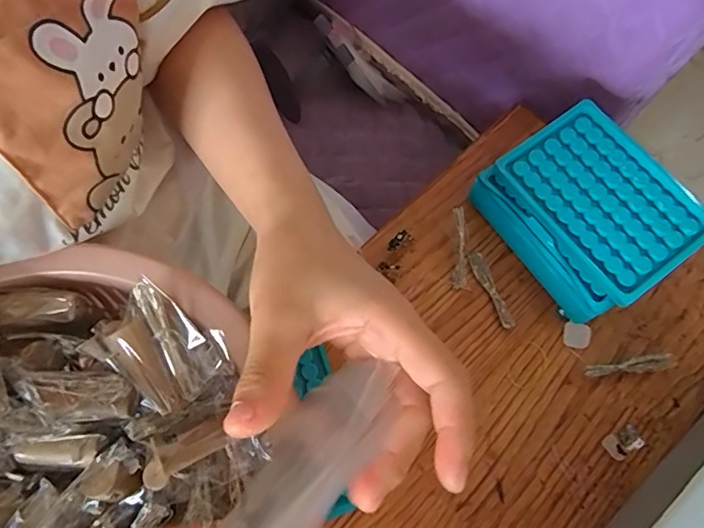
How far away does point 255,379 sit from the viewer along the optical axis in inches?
7.19

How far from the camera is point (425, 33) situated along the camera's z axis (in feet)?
1.632

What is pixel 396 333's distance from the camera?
18.9 cm

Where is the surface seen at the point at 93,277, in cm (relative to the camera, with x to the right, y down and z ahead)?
(-14.2, 0.7, 28.0)

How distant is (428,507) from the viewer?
1.126 ft

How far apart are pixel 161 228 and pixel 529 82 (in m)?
0.334

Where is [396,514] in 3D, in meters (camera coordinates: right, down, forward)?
(0.030, 0.169, 0.341)

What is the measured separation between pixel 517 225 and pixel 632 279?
0.278ft

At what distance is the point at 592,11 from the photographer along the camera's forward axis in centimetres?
38.3

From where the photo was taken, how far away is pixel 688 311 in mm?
394

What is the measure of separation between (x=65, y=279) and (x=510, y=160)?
303 millimetres

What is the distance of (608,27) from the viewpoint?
38.2 cm

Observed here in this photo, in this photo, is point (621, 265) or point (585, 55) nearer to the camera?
point (621, 265)

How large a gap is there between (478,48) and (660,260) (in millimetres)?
247

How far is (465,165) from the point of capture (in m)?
0.431

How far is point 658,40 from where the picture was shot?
372 millimetres

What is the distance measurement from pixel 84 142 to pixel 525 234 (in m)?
0.292

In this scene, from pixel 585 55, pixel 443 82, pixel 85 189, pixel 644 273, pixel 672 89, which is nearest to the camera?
pixel 85 189

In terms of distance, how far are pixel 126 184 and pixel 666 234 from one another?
1.167ft

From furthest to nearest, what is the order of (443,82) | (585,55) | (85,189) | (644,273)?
(443,82), (585,55), (644,273), (85,189)

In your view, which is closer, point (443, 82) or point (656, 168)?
point (656, 168)

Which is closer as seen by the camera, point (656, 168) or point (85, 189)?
point (85, 189)

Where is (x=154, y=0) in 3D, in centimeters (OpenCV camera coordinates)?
(-10.2, -13.6, 26.2)
